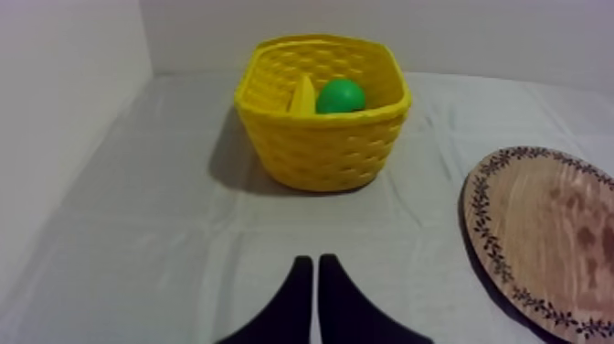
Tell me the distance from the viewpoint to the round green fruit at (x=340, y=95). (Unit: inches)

About 18.0 inches

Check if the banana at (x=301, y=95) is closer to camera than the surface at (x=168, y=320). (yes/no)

No

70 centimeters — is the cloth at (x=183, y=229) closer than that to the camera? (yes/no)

Yes

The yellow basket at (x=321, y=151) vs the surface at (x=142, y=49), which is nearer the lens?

The yellow basket at (x=321, y=151)

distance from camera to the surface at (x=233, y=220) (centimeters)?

About 37.3 centimeters

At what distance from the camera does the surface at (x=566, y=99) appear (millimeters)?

About 566 millimeters

